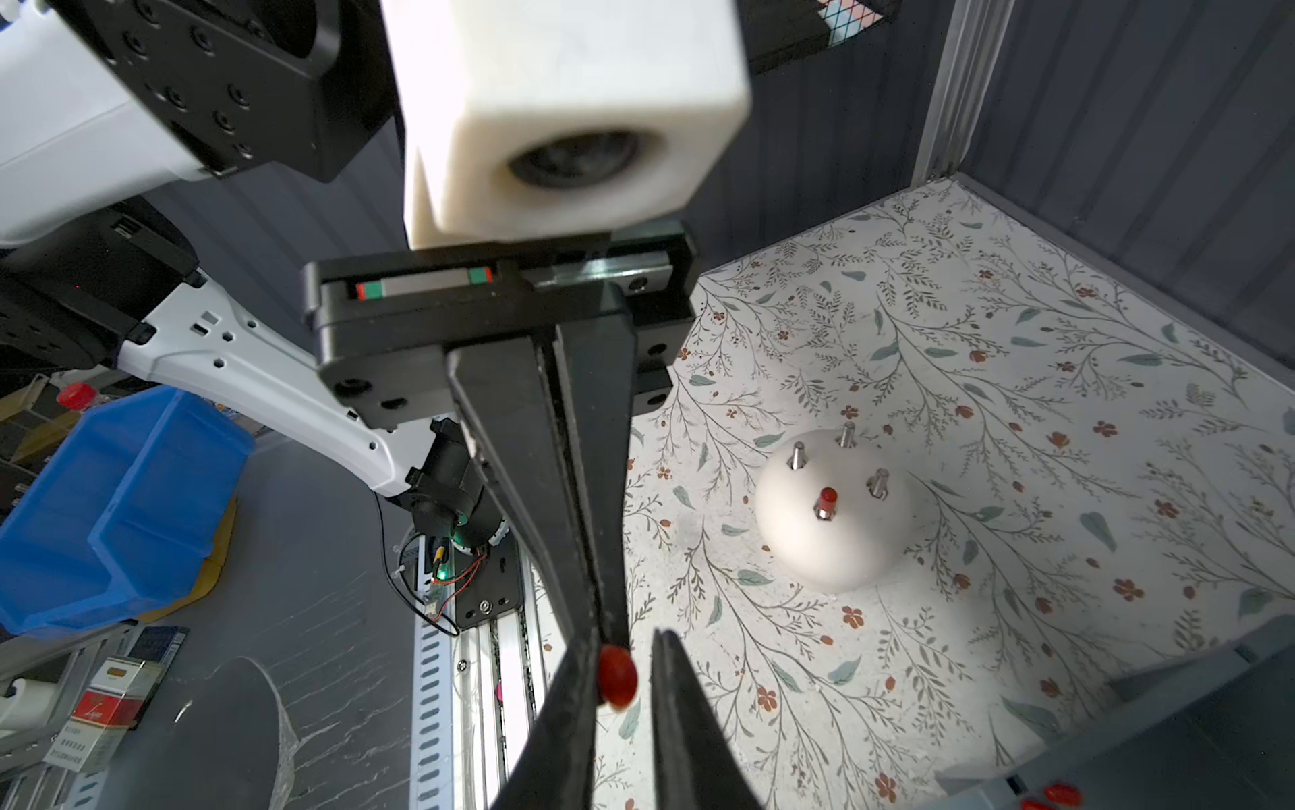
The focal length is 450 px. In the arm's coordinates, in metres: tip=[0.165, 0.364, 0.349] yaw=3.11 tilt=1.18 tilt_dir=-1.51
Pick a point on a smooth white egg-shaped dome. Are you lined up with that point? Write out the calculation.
Smooth white egg-shaped dome: at (835, 533)
Spot straight below the gripper: (725, 772)
Gap right in the picture: about 0.100 m
Gap up in the picture: about 0.121 m
Picture right, in the arm's axes = (cos(yaw), sin(yaw)) = (cos(3.11), sin(3.11)) = (-1.000, 0.032)
Picture up, in the arm's axes = (-sin(yaw), cos(yaw)) = (-0.032, -1.000)
Move = gap right * picture right + gap up * picture up = 0.100 * (-1.000, 0.032) + 0.121 * (-0.032, -1.000) = (-0.104, -0.118) m
Target = tip + move = (0.165, 0.364) + (-0.104, -0.118) = (0.061, 0.246) m
Distance to move = sqrt((-0.104)^2 + (-0.118)^2) = 0.157 m
Lined up (within 0.02 m)? 0.157 >= 0.02, so no
